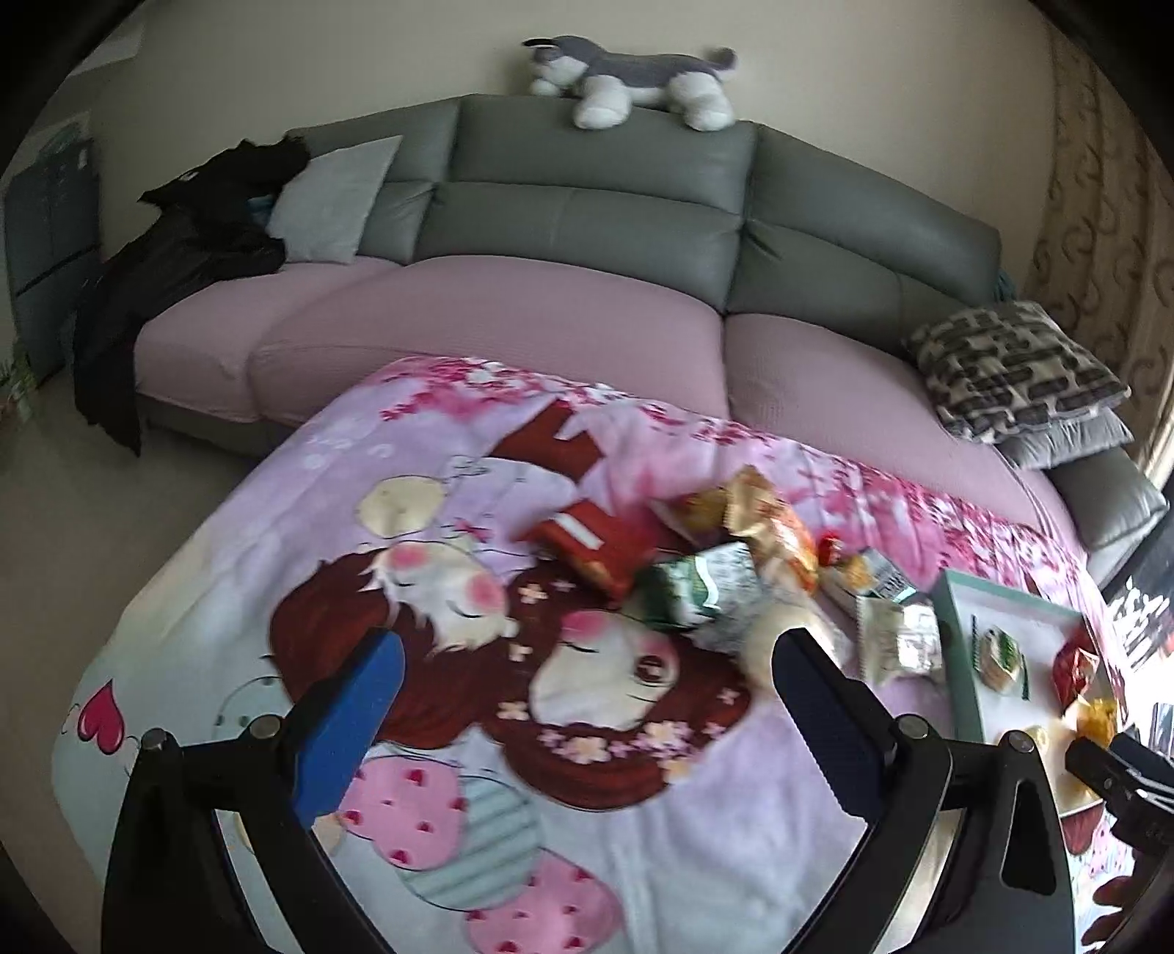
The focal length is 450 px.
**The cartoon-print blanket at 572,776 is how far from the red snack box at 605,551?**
Approximately 134 millimetres.

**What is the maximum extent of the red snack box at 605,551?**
Approximately 62 millimetres.

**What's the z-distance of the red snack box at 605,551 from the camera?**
Approximately 273 millimetres.

